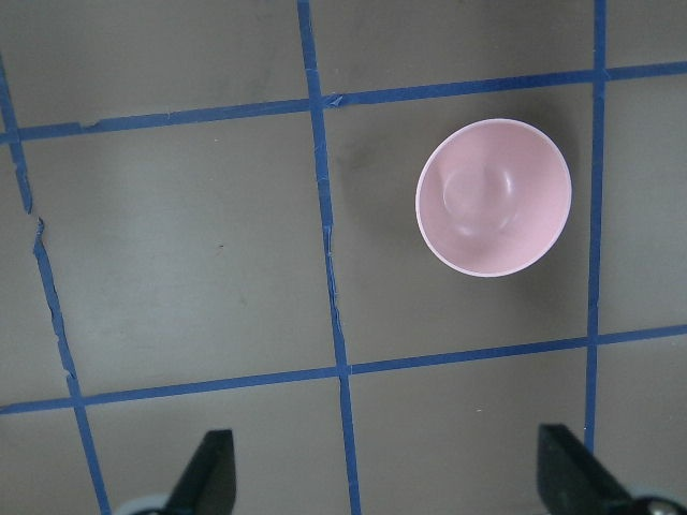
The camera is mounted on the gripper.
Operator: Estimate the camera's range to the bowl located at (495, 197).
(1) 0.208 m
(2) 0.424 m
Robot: 2
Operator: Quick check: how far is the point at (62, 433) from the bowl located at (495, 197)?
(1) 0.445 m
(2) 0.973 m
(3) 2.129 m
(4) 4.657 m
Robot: 1
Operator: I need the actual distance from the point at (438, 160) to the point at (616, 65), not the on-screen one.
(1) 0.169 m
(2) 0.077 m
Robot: 1
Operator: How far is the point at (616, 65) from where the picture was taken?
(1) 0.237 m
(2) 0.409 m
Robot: 2
